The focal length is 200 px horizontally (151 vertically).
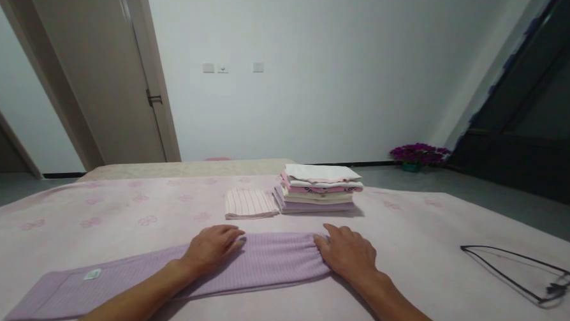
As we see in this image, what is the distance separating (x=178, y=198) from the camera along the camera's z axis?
2.012ft

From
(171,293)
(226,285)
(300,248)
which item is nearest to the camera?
(171,293)

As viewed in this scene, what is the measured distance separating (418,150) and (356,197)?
209.7 centimetres

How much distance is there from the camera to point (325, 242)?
1.318 ft

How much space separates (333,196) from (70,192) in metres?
0.91

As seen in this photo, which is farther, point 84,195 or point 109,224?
point 84,195

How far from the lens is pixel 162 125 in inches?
70.10

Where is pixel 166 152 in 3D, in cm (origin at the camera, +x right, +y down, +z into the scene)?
(-126.1, -12.3, 195.8)

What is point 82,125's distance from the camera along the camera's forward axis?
1568 mm

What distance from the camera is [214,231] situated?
14.40 inches

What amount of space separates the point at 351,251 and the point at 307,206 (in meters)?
0.21

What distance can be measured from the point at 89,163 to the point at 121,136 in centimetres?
48.4

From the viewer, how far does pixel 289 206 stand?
555 millimetres

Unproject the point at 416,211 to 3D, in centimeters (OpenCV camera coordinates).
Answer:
(39.1, 21.0, 67.3)

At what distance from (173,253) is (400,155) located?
2.60m

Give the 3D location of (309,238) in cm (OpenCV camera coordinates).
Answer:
(5.4, 23.3, 44.4)

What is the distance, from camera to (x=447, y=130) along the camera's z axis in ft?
7.95

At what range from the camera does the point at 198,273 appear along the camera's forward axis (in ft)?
0.95

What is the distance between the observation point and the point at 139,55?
1543 millimetres

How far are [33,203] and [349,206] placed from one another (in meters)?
1.01

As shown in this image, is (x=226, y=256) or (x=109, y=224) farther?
(x=109, y=224)

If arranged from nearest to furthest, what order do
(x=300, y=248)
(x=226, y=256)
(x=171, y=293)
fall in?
(x=171, y=293)
(x=226, y=256)
(x=300, y=248)

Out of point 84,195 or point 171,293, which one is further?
point 84,195
